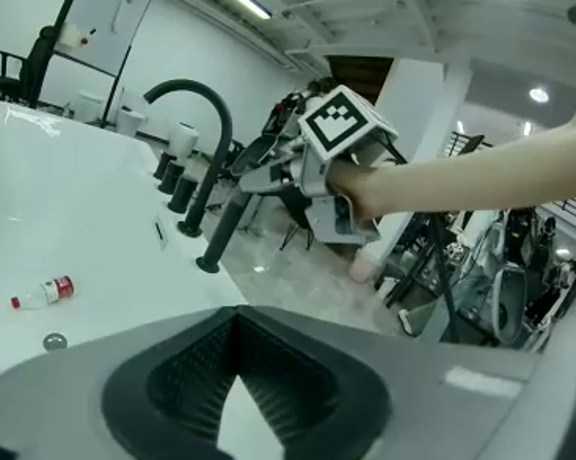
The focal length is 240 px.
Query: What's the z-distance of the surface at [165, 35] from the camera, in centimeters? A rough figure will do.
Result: 277
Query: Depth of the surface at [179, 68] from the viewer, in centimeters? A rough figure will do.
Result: 324
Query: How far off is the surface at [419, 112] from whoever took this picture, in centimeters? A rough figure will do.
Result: 282
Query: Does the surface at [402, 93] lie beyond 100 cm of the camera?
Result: Yes.
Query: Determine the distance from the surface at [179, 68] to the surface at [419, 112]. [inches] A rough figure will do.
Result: 152
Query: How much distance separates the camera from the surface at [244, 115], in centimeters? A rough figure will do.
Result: 453
